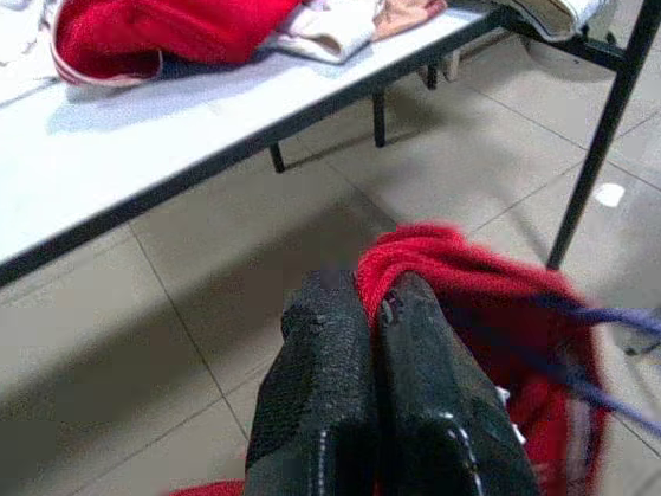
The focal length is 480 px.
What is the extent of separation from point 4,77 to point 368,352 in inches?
16.00

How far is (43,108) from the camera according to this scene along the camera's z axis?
1.095 ft

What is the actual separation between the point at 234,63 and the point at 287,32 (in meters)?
0.044

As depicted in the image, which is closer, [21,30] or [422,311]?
[422,311]

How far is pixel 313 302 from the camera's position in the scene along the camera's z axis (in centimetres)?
7.5

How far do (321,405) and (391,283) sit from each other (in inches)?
1.16

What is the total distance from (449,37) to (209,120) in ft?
0.587

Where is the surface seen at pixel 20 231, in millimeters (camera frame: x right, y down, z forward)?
(-165, -9, 253)

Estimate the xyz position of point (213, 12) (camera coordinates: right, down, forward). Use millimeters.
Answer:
(-75, -150, 306)

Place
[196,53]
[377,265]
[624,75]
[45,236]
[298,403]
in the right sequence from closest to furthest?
[298,403]
[377,265]
[45,236]
[196,53]
[624,75]

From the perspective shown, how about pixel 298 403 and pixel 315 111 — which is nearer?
pixel 298 403

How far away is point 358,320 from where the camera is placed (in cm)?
7.1

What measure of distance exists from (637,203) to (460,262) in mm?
1312

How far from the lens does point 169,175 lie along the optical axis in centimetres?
27.1

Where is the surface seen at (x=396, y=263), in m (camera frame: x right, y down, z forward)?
(0.012, 0.003, 0.090)

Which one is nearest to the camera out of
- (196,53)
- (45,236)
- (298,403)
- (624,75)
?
(298,403)

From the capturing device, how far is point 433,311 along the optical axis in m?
0.074

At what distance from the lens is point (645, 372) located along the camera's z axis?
0.921 meters

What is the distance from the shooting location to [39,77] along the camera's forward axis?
1.163ft

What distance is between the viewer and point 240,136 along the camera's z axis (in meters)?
0.286

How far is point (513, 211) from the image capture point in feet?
3.935

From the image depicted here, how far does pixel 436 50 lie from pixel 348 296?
1.020 ft

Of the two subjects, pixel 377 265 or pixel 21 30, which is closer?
pixel 377 265
